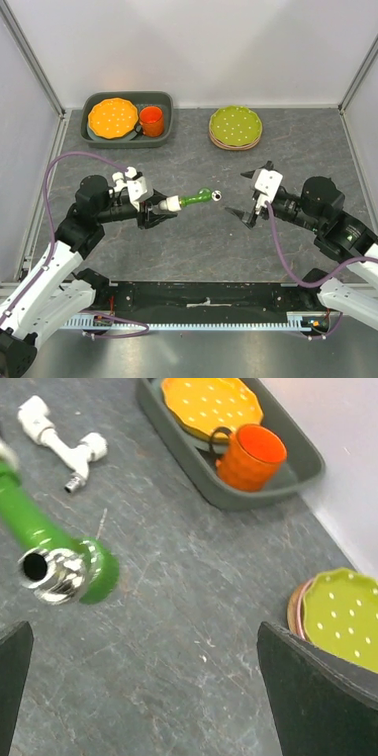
Question: From the wrist camera view, how far is the metal spout seen at [53, 572] from the fingertips? A rough figure will do. Spell it out.
Answer: forty-four millimetres

